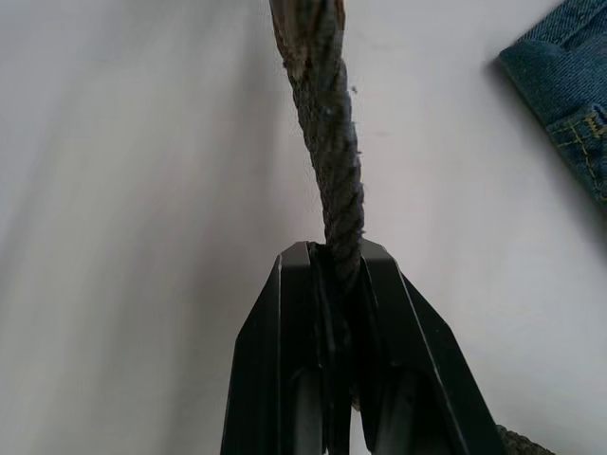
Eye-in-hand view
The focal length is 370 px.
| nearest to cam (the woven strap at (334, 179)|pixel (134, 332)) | the woven strap at (334, 179) |
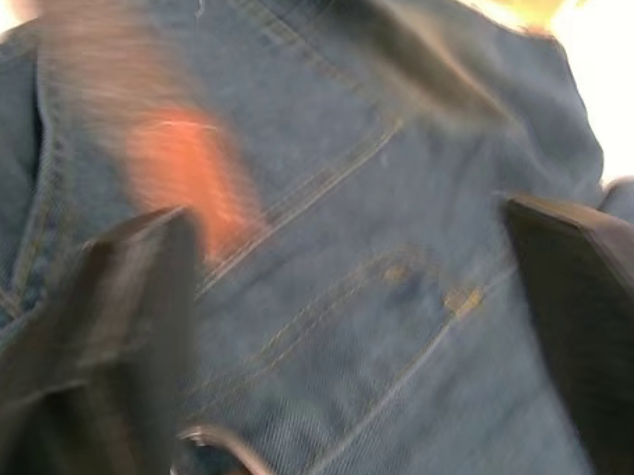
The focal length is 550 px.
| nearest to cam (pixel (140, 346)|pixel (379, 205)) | pixel (140, 346) |
